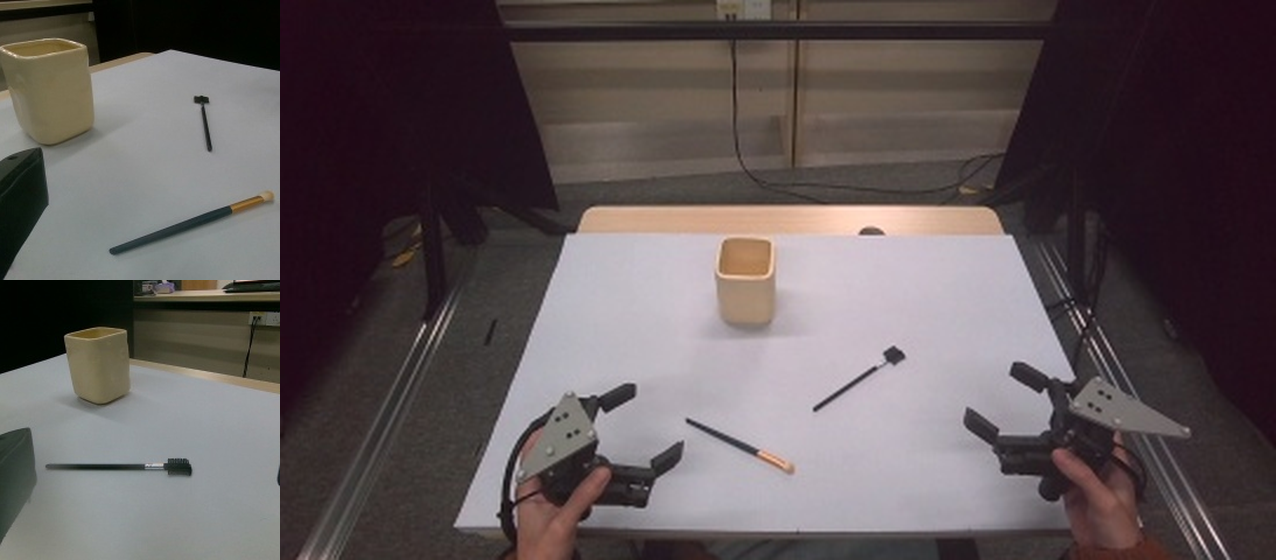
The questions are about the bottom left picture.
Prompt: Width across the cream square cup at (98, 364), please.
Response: 9.9 cm.

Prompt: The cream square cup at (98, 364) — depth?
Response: 38.7 cm.

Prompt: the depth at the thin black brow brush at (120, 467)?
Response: 28.1 cm.

